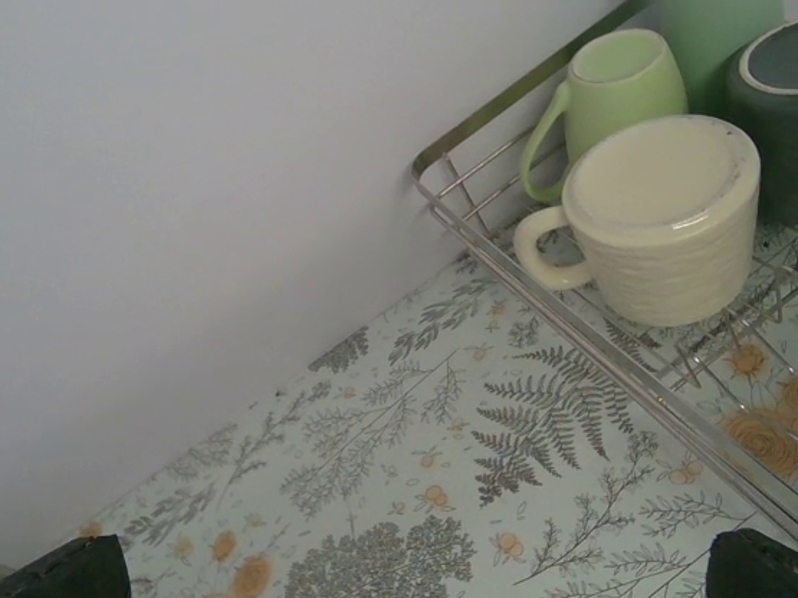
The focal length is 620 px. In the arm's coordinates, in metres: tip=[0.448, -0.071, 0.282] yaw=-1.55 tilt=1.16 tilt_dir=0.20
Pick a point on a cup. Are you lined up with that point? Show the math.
Cup: pixel (659, 212)
Where the gripper would land if it went straight down: below the picture
Gap right in the picture: about 0.077 m
Gap up in the picture: about 0.222 m
Picture right, in the arm's axes = (cos(yaw), sin(yaw)) = (cos(-1.55), sin(-1.55)) = (0.021, -1.000)
Picture up, in the arm's axes = (-sin(yaw), cos(yaw)) = (1.000, 0.021)
Move = gap right * picture right + gap up * picture up = 0.077 * (0.021, -1.000) + 0.222 * (1.000, 0.021) = (0.224, -0.072) m
Target = tip + move = (0.448, -0.071) + (0.224, -0.072) = (0.672, -0.143) m
Length of the move = sqrt(0.224^2 + (-0.072)^2) = 0.235 m
Lined up (within 0.02 m)? 0.235 >= 0.02, so no
